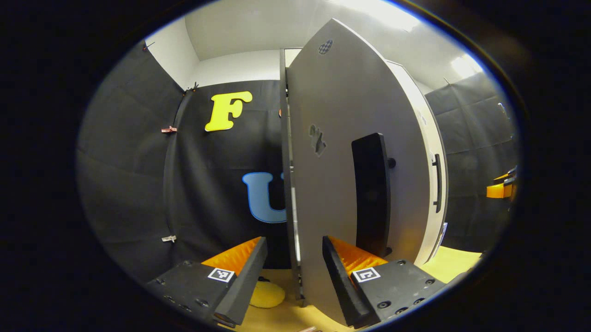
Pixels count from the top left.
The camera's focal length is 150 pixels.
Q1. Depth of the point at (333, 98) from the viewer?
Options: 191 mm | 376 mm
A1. 191 mm

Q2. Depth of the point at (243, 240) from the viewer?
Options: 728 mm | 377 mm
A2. 728 mm

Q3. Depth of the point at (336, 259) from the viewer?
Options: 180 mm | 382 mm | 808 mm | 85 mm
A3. 85 mm

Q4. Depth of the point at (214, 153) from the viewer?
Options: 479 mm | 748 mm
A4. 748 mm

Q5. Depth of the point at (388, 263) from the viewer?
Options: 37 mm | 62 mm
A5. 62 mm

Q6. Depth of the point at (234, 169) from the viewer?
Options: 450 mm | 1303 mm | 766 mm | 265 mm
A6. 766 mm

